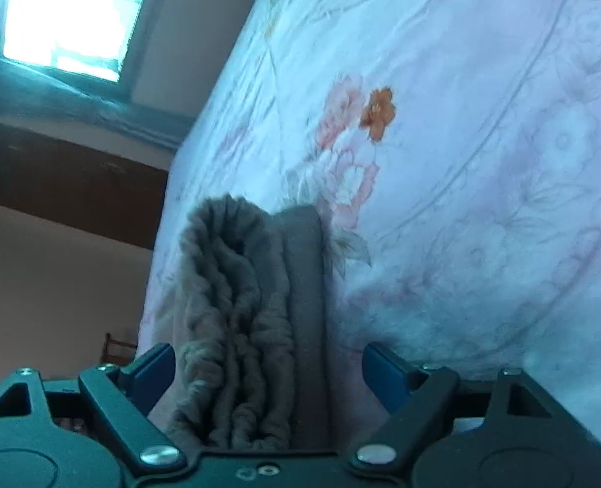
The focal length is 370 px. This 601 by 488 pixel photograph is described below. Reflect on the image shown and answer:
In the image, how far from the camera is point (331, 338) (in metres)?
0.149

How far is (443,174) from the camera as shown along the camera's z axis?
0.124 metres

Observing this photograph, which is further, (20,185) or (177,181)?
(20,185)

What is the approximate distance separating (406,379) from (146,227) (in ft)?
8.549

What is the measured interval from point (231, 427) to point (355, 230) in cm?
9.9

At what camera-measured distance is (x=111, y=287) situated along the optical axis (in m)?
2.354

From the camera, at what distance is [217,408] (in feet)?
0.392

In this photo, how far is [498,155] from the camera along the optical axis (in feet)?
0.336

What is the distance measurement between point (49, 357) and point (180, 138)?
1.647m

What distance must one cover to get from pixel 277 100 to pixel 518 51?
0.903 ft

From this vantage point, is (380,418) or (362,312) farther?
(362,312)

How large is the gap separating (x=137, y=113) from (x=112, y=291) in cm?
130.2

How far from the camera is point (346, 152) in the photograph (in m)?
0.193

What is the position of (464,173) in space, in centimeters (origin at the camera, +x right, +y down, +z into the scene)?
(5.6, -2.4, 11.5)

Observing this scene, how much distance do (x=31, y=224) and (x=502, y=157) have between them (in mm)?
2935

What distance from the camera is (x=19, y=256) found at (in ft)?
6.755

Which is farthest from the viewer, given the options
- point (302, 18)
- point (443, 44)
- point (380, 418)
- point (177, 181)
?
point (177, 181)

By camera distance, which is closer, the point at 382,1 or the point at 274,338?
the point at 274,338

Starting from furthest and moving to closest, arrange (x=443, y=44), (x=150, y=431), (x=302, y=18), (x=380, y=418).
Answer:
(x=302, y=18) > (x=443, y=44) > (x=380, y=418) > (x=150, y=431)

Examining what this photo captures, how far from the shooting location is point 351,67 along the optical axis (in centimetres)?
21.7

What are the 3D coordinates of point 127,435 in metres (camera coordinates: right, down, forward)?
(-0.033, 0.037, 0.058)

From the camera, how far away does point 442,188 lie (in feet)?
0.405

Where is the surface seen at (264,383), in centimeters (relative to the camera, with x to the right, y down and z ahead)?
(-1.3, 5.3, 13.2)
